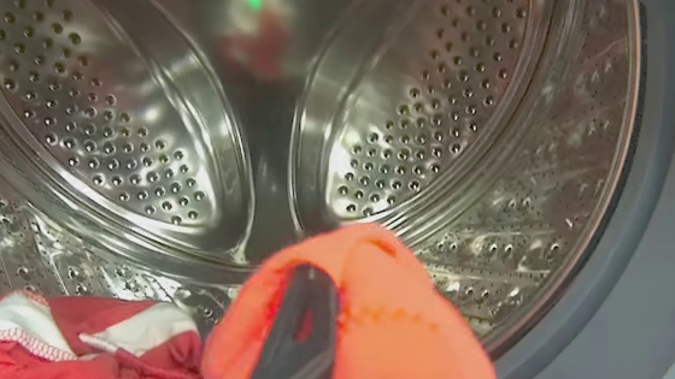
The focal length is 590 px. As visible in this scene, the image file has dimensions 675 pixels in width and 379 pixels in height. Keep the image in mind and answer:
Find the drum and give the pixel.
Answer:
[98,96]

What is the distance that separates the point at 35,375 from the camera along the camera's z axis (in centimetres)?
25.3

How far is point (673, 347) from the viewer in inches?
7.31

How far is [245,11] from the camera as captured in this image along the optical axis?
18.91 inches

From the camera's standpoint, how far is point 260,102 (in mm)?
511

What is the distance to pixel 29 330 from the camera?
0.265 m

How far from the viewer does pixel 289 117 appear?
1.679 ft

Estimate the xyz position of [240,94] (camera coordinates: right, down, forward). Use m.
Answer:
(-0.083, -0.080, 0.511)

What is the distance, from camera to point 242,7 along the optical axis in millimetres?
480

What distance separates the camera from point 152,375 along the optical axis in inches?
11.45

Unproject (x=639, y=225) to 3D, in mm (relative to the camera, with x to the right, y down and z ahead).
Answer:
(100, 13, 193)
